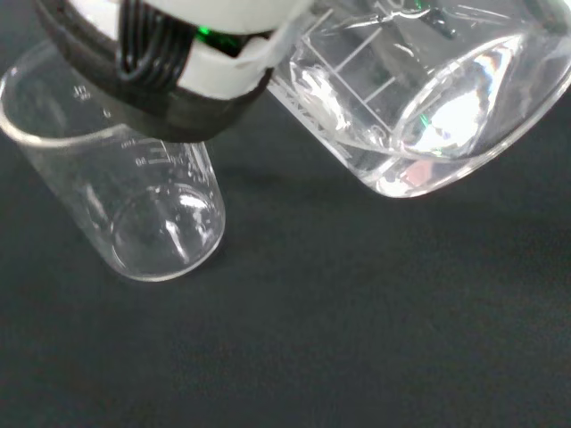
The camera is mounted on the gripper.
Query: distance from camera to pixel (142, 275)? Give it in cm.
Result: 26.0
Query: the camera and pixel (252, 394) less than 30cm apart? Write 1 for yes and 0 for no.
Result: 1
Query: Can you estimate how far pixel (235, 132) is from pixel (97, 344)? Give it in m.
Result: 0.137
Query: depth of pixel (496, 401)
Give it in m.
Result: 0.215
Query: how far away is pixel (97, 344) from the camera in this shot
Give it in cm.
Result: 24.4
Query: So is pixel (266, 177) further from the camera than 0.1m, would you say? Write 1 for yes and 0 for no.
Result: 1
